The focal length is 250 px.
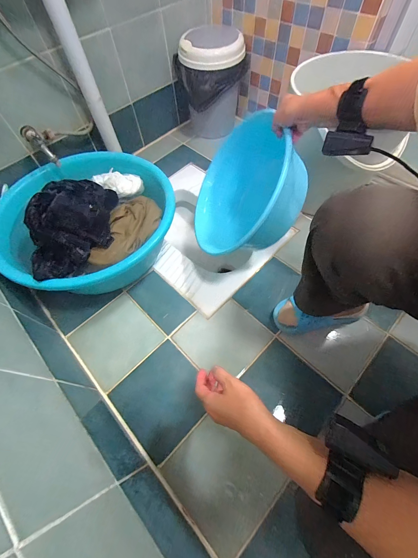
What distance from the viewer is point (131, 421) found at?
0.55m

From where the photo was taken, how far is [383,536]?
0.781 ft

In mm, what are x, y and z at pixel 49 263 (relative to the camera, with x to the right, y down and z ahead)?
(-362, -35, 555)

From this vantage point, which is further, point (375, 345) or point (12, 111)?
point (12, 111)

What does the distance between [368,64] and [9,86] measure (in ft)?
3.28

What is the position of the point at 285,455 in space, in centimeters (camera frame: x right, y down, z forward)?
(8.5, 19.5, 27.2)

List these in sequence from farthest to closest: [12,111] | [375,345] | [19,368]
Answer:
[12,111], [375,345], [19,368]

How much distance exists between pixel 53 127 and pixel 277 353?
95.8cm

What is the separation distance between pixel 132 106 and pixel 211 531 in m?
1.25

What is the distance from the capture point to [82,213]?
57.5 centimetres

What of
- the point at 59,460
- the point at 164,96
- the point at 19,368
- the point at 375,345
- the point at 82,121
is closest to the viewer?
the point at 59,460

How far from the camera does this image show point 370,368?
577mm

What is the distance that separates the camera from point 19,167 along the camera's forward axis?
782 mm

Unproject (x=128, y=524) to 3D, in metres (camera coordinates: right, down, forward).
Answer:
(-0.103, 0.313, 0.312)

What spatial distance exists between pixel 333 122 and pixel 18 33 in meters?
0.78

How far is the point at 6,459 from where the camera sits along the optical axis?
0.24m

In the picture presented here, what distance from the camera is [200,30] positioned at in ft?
2.92

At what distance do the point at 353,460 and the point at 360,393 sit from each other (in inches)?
13.94

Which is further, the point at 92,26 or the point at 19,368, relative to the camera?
the point at 92,26

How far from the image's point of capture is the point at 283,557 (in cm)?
43.4

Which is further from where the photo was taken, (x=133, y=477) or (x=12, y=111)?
(x=12, y=111)

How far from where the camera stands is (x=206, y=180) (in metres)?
0.65

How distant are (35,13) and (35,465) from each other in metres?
0.93
